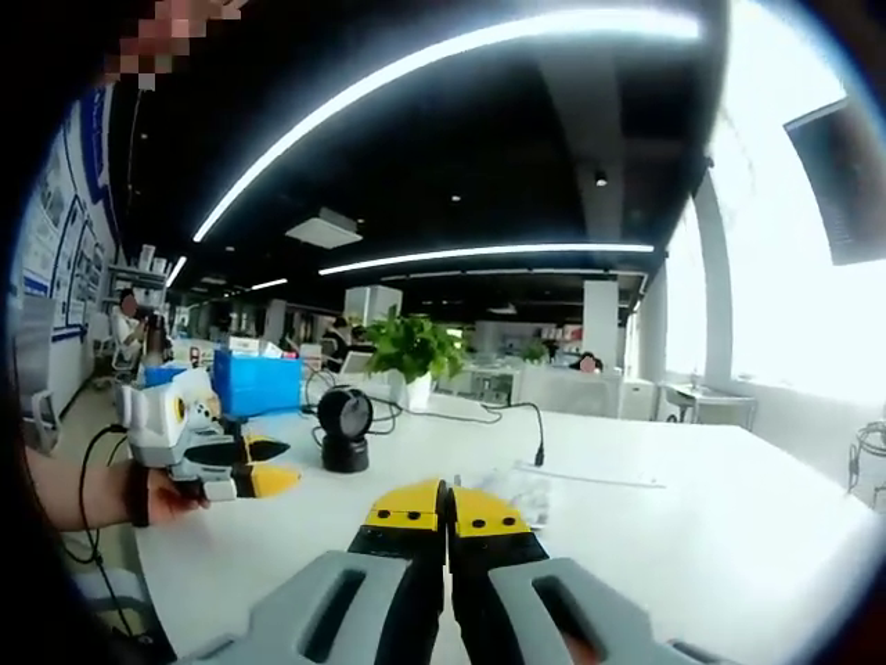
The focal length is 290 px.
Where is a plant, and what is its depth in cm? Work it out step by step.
Pixel: (413, 347)
Edge pixels: (367, 336), (461, 363)
Size in the image = sqrt((461 - 367)^2 + (363 - 336)^2) = 98 px
Physical size ≈ 32.0 cm
Distance from the camera = focal length * physical size / size in the image = 290 * 32.0 / 98 = 94.7 cm
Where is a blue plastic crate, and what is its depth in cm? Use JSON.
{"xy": [254, 387], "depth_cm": 56.8}
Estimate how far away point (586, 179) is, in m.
2.48
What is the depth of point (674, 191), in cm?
222.2
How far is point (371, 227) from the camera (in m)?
3.99
